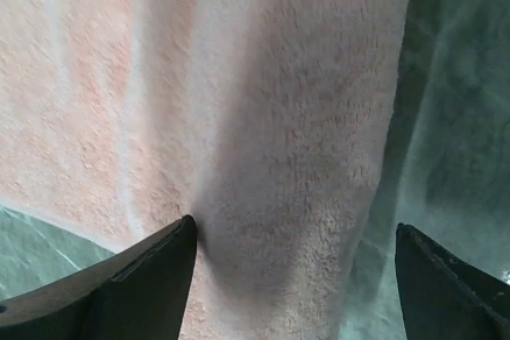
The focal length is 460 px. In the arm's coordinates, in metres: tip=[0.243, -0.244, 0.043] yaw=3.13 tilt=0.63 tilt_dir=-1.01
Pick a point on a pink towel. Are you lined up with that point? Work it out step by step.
Pink towel: at (155, 63)
Where the gripper would land if lowered vertically: (294, 231)
Gap right in the image: about -0.058 m
Gap up in the image: about 0.050 m
Image right, in the arm's axes = (cos(yaw), sin(yaw)) = (cos(3.13), sin(3.13)) = (-1.000, 0.012)
Image up, in the arm's axes = (-sin(yaw), cos(yaw)) = (-0.012, -1.000)
Move = gap right * image right + gap up * image up = -0.058 * (-1.000, 0.012) + 0.050 * (-0.012, -1.000) = (0.057, -0.051) m
New position = tip + move = (0.243, -0.244) + (0.057, -0.051) = (0.300, -0.295) m
Distance to move = sqrt(0.057^2 + (-0.051)^2) = 0.076 m
Lined up (within 0.02 m)? 0.076 >= 0.02, so no
